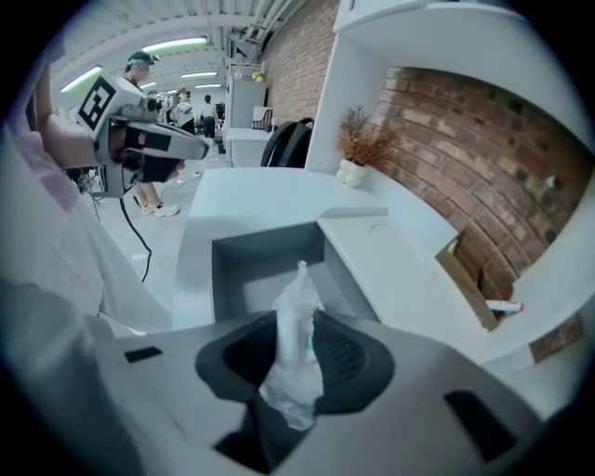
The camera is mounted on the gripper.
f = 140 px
deeper object, point (x=204, y=198) vs point (x=388, y=279)	Point (x=204, y=198).
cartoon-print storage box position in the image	Not in the image.
